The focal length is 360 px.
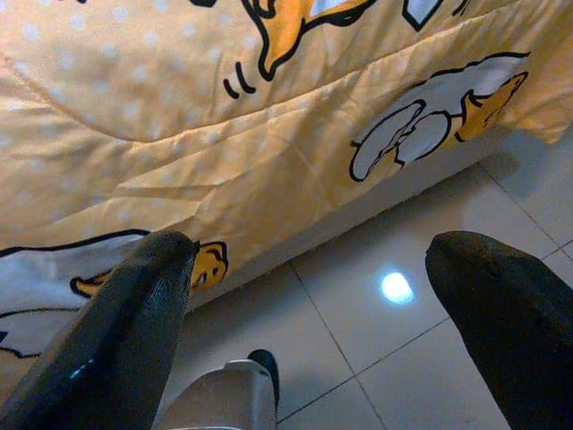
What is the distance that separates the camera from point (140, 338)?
0.216ft

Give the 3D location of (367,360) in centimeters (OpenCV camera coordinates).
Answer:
(15.4, 28.3, 69.0)

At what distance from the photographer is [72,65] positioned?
0.826ft

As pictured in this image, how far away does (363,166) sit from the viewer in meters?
0.433

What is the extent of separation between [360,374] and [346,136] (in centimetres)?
49.3

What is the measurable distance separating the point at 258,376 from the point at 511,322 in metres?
0.312

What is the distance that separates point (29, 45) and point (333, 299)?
631mm

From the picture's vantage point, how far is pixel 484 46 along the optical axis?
1.276 feet

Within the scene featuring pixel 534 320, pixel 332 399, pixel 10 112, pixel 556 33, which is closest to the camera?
pixel 534 320

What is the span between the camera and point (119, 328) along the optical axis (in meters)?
0.060

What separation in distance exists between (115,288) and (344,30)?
1.017ft

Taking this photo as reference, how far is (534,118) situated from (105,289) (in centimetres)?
68.2

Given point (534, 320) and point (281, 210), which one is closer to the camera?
point (534, 320)

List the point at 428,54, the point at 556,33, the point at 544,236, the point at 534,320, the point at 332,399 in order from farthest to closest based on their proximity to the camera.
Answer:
the point at 544,236, the point at 332,399, the point at 556,33, the point at 428,54, the point at 534,320

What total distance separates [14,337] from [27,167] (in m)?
0.211

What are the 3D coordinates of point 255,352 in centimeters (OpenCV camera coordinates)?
(-5.6, 25.2, 64.9)

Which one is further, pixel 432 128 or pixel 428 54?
pixel 432 128

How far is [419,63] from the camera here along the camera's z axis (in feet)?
1.205

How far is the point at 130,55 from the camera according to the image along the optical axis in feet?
0.857

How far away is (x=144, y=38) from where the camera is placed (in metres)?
0.262

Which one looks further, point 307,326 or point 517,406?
point 307,326

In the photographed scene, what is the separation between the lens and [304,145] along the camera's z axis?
363 mm

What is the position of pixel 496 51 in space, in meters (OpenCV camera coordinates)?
(0.236, -0.180, 0.405)
